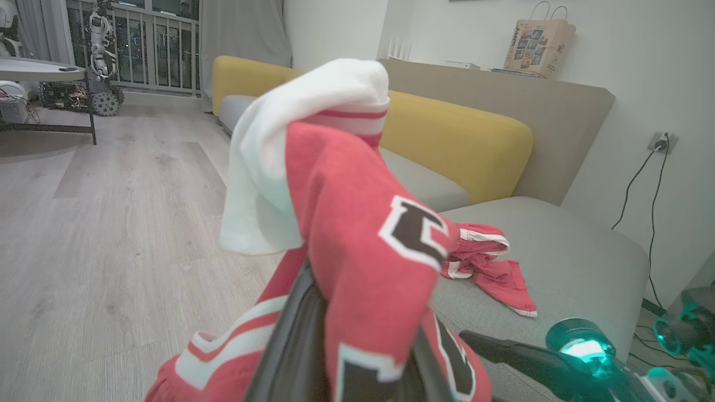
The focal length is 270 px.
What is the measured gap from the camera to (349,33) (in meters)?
2.426

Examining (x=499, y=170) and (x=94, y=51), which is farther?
(x=94, y=51)

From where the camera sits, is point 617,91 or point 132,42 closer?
point 617,91

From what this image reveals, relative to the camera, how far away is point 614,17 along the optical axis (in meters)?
1.228

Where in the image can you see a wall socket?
(661, 143)

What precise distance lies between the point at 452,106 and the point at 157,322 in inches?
58.33

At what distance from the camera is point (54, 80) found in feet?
4.223

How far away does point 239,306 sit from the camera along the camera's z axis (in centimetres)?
80.5

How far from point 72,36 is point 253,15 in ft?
5.553

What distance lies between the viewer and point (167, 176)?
4.805ft

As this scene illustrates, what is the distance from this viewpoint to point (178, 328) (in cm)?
70.7

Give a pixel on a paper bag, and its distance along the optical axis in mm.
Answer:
(539,38), 1401 mm

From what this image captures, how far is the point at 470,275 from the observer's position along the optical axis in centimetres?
53.4

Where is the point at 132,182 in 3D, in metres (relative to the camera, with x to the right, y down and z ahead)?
(-1.116, -0.048, 1.334)

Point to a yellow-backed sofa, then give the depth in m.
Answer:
(446, 134), 1.366 m

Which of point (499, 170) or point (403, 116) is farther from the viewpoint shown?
point (403, 116)

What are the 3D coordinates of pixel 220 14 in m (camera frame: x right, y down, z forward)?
(-1.451, -1.918, 2.879)

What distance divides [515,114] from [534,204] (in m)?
0.506

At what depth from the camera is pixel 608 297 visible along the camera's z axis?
586mm

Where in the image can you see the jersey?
[358,245]

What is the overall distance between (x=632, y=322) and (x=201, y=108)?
3.724 meters
